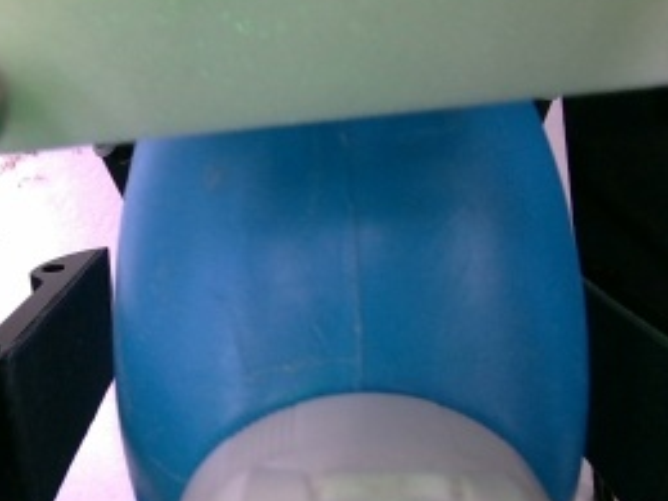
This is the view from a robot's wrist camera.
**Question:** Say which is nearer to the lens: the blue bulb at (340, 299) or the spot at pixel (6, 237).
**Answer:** blue bulb at (340, 299)

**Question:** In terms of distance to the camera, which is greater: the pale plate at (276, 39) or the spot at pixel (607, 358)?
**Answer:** spot at pixel (607, 358)

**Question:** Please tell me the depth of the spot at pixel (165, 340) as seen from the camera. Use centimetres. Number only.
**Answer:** 6.0

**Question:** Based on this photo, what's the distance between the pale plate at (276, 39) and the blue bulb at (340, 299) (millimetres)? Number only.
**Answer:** 28

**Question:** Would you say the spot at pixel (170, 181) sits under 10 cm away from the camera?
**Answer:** yes

